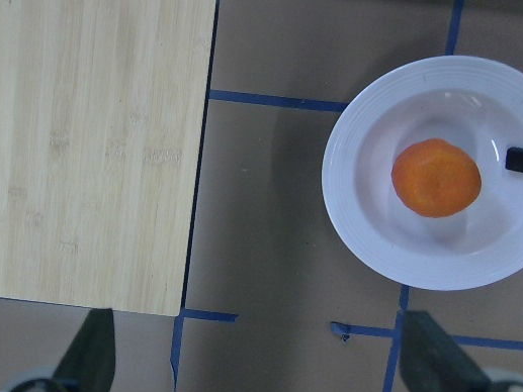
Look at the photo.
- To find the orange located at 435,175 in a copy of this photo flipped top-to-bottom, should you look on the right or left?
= right
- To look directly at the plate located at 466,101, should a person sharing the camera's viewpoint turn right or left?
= right
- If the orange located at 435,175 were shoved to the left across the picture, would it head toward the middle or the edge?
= the middle
